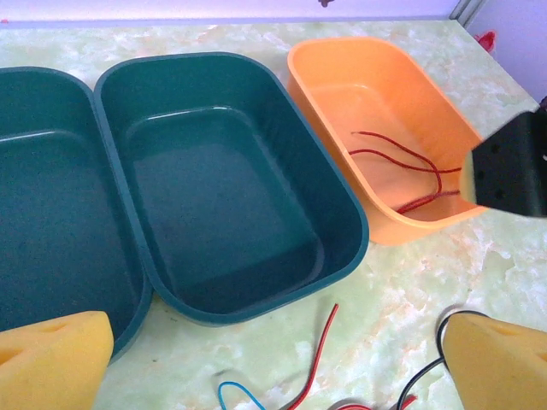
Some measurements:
**Question:** What distance separates point (94, 163) from the camera? Use centimeters. Roughly is fine.
**Answer:** 30

**Question:** Point (441, 172) closer than point (361, 284)?
**Answer:** No.

**Question:** Determine whether point (533, 90) is positioned farther from the camera than point (409, 341).
**Answer:** Yes.

**Question:** More than 54 centimetres between the camera and point (449, 247)?
**Answer:** No.

**Question:** In three-dimensional space, how far apart are point (533, 90) and point (441, 172)? Use centimeters. Roughly is fine.
**Answer:** 38

**Question:** What is the distance between the camera and point (391, 155)? Use centimeters. Roughly is fine.
**Answer:** 39

**Question:** what's the real distance point (361, 284) to point (391, 155)
Use centimeters. Roughly is fine.
**Answer:** 17

